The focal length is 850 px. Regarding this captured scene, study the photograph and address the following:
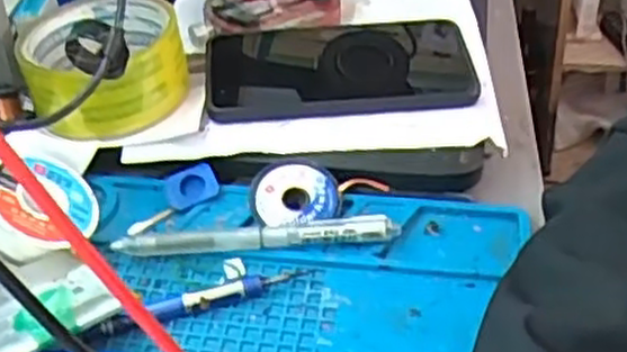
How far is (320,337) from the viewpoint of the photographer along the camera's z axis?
372mm

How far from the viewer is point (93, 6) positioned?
483 millimetres

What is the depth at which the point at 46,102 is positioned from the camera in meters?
0.439

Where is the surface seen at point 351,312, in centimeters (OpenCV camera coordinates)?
(1.7, 6.1, 38.2)

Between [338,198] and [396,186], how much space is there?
0.031 metres

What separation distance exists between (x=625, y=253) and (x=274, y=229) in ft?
0.578

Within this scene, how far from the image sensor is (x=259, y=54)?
652 millimetres

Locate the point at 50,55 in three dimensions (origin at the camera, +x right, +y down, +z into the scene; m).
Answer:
(-0.148, -0.068, 0.468)

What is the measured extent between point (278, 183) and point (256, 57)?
243 mm

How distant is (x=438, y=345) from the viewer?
1.207 ft

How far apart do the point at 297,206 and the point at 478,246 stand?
0.300 ft

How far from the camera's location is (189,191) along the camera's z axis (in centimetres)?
44.2

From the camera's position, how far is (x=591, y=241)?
301 millimetres

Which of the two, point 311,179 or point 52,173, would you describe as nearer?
point 52,173

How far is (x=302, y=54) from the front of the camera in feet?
2.133

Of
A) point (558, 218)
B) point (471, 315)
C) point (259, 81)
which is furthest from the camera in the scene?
point (259, 81)

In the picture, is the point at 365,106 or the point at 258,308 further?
the point at 365,106

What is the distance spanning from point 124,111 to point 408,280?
0.171 metres

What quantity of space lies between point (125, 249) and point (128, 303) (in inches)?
7.48

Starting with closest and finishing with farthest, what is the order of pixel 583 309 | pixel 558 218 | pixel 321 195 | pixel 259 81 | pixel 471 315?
pixel 583 309 < pixel 558 218 < pixel 471 315 < pixel 321 195 < pixel 259 81

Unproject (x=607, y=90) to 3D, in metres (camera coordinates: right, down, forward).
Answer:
(0.607, -0.178, 1.788)

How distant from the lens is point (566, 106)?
1.731m

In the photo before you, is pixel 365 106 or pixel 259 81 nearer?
pixel 365 106
